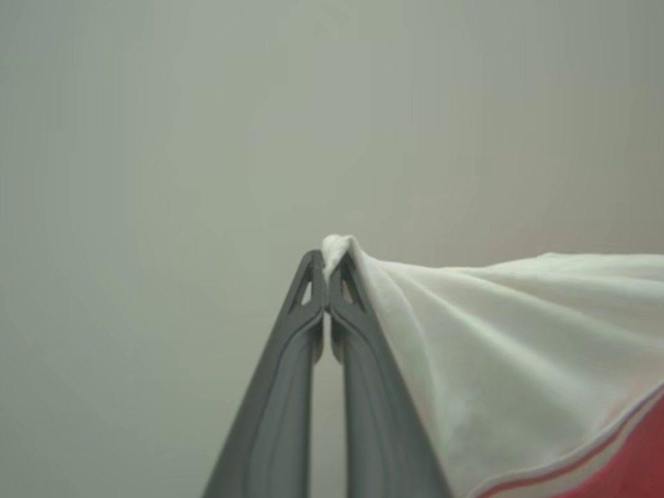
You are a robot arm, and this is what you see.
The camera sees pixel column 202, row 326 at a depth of 26.6 cm.
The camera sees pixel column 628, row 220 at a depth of 29.2 cm.
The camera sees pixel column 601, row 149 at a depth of 28.7 cm.
